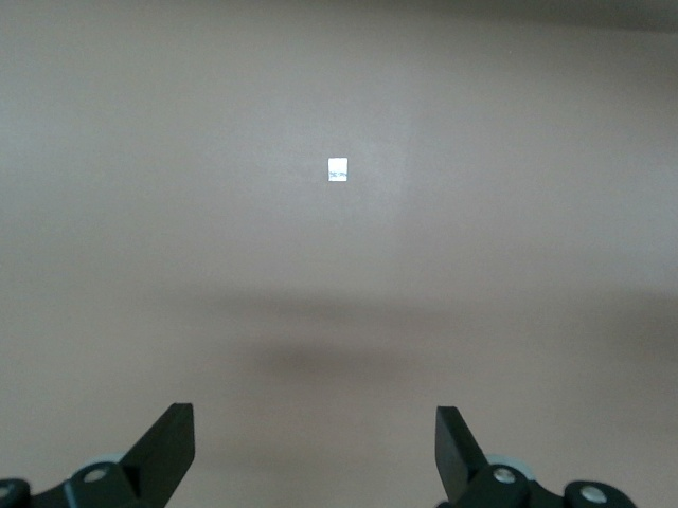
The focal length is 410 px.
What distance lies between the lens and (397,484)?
1.937 ft

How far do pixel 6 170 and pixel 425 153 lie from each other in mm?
558

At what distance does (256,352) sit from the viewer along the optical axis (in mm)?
570

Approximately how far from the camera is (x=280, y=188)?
54.9cm

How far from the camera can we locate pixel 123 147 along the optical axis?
54.2 centimetres

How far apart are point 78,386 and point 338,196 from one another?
1.483ft

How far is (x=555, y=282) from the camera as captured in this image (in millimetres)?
564

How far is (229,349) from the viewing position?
0.570 metres

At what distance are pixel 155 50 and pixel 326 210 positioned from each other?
0.304 m

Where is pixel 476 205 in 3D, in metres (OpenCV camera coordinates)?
(0.180, -0.071, 0.552)

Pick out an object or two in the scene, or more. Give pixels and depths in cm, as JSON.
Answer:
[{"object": "small pale tag", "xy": [339, 168], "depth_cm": 54.6}]

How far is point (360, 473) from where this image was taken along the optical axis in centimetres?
58.9

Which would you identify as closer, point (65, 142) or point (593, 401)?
point (65, 142)

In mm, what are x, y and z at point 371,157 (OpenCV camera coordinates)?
(38, -135, 545)

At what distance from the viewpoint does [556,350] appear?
573mm

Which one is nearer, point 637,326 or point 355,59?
point 355,59

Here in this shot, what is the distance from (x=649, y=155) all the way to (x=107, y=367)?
798 mm
